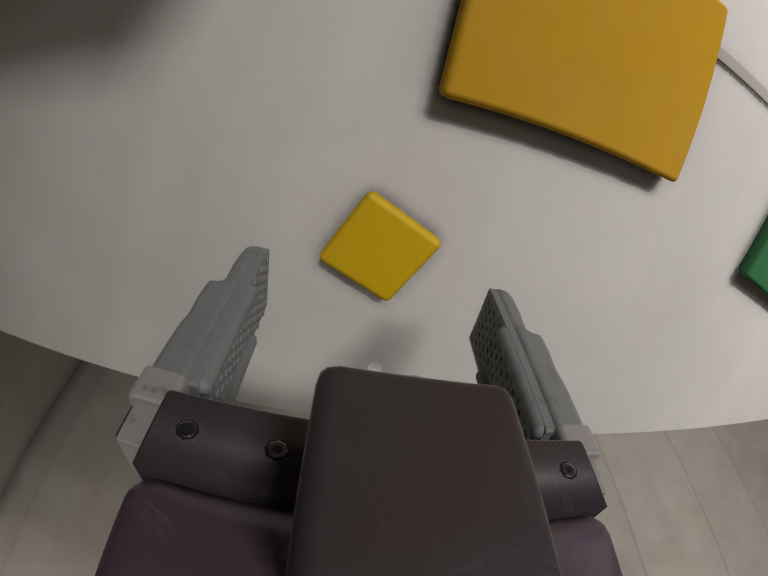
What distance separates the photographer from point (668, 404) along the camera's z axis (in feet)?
1.015

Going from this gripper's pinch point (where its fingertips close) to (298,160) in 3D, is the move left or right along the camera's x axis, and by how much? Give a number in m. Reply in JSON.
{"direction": "left", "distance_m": 0.040}

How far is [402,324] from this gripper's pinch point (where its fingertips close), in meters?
0.087

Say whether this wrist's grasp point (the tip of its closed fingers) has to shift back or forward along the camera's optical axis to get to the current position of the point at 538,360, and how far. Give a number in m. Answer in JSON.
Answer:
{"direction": "back", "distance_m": 0.041}

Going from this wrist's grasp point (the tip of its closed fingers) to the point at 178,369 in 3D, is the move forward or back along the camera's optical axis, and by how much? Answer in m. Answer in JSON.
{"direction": "back", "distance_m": 0.075}

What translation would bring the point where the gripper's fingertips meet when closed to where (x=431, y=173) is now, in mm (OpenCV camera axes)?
(28, -62, 29)

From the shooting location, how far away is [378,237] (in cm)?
19.9

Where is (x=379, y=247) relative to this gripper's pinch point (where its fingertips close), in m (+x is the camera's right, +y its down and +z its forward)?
(0.001, -0.025, 0.044)

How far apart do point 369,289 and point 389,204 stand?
2.05 inches

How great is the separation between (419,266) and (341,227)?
0.048m

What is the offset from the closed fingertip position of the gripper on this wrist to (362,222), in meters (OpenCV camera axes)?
(-0.008, -0.037, 0.036)

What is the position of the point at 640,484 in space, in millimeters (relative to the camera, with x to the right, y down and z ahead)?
(849, 650, 938)

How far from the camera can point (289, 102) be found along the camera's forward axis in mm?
166

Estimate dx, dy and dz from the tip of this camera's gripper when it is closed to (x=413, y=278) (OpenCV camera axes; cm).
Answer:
(2.1, -0.9, 6.4)

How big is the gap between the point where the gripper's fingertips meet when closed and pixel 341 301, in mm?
76

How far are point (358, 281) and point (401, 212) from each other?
4.7 cm

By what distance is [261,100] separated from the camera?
0.165 meters

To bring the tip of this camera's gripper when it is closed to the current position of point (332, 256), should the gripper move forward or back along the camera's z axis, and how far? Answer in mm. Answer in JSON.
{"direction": "forward", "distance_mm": 46}

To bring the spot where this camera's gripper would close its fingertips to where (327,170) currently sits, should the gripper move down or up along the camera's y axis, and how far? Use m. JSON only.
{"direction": "up", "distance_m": 0.063}

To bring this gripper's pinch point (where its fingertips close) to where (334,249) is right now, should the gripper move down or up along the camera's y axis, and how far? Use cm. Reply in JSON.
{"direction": "up", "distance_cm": 2.4}
